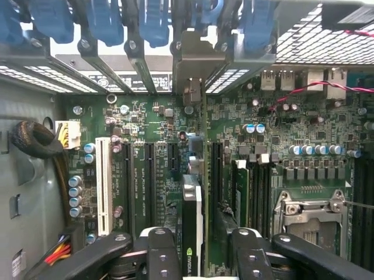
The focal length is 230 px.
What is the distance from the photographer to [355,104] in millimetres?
223

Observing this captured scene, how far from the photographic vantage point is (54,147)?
0.532ft

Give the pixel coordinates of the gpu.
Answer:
[192,224]

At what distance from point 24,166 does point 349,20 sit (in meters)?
0.198

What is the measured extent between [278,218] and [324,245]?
58mm

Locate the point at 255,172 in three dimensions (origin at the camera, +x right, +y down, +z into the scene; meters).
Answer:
(0.064, 0.028, 0.215)

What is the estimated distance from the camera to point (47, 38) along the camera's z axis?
9.8cm

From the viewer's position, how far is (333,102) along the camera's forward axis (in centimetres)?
21.2

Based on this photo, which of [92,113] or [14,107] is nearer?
[14,107]

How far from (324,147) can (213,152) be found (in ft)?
0.346

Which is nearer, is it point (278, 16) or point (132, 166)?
point (278, 16)

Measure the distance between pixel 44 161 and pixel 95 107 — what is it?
0.062 meters

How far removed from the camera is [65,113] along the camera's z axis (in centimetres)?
20.5

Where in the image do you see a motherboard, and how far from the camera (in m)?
[158,134], 0.212 m

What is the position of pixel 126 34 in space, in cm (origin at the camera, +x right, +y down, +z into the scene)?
(-2.6, -4.6, 9.8)

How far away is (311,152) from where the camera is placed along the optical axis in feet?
0.710

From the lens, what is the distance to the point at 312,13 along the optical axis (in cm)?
10.0

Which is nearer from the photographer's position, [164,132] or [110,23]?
[110,23]

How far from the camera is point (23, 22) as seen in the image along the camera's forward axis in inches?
3.69
